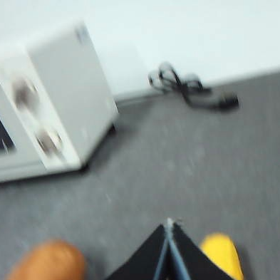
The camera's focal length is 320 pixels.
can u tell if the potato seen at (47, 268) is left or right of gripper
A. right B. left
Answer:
B. left
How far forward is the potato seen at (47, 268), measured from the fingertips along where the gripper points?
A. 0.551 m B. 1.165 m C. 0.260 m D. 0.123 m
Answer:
D. 0.123 m
